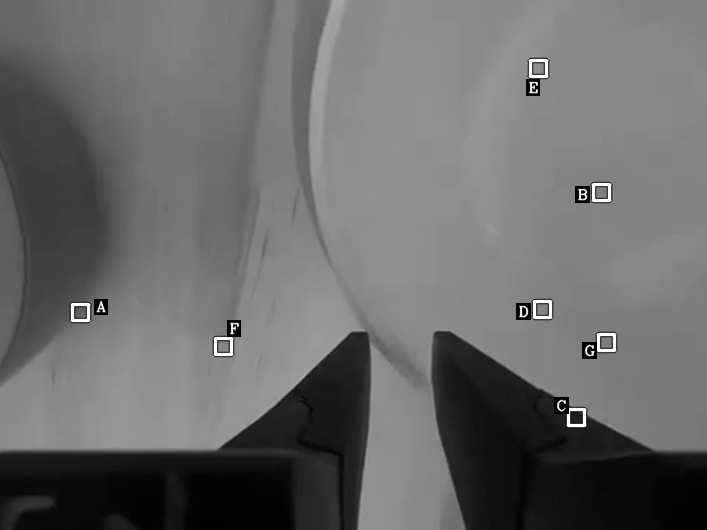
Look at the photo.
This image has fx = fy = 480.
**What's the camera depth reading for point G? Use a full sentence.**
In this image, the depth of point G is roughly 18.6 cm.

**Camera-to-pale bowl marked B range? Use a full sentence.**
Seen from the camera, the pale bowl marked B lies at a depth of 18.1 cm.

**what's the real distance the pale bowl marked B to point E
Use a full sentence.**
The straight-line distance between the pale bowl marked B and point E is 5.2 cm.

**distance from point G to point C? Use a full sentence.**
Point G and point C sit about 13.8 cm from each other.

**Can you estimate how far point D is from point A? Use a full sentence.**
The Euclidean distance from point A to point D measures 20.9 cm.

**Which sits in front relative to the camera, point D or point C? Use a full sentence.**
Of point D and point C, nearest the camera position is point C.

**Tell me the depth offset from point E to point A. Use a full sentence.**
Relative to point E, point A is further back by 5.5 cm.

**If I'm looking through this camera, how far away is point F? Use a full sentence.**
Relative to the camera, point F sits at a depth of 22.0 cm.

